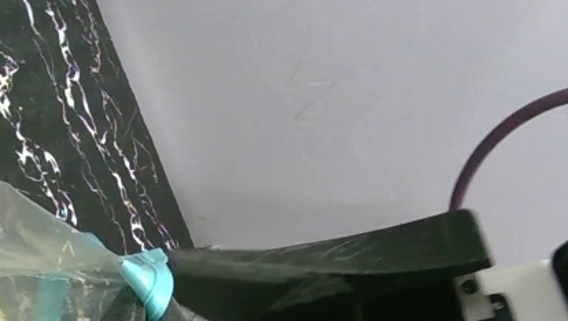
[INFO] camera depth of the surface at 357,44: 0.726 metres
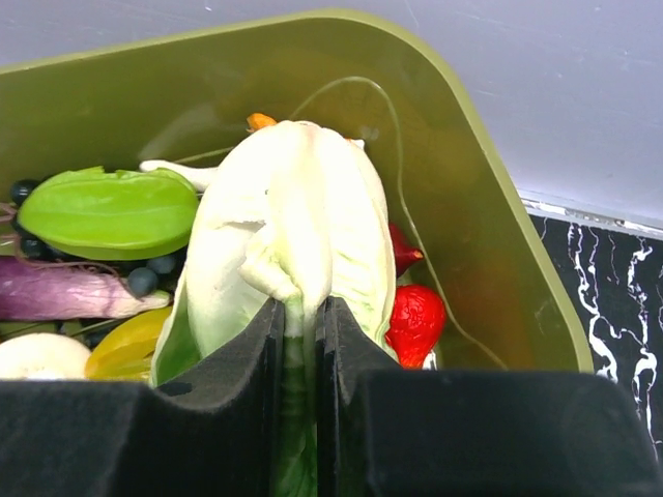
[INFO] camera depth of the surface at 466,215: 0.265 metres
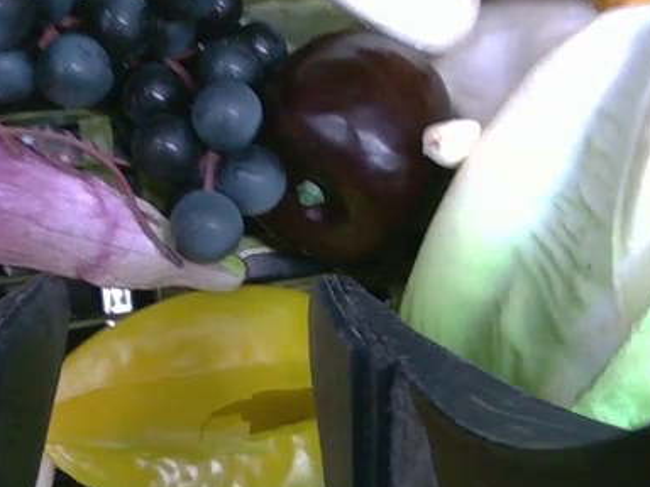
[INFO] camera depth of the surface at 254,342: 0.192 metres
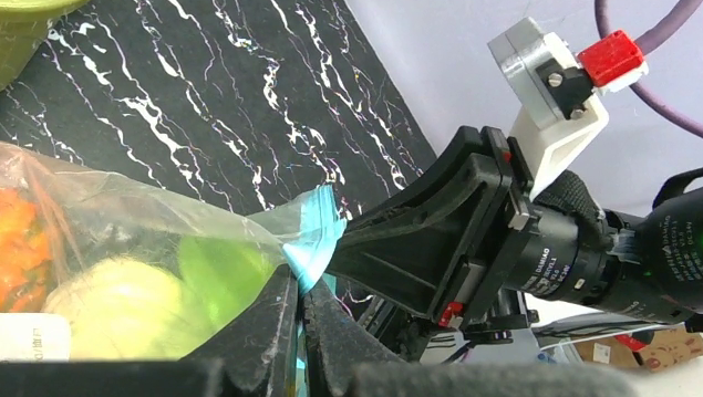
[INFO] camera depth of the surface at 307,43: 0.616 metres
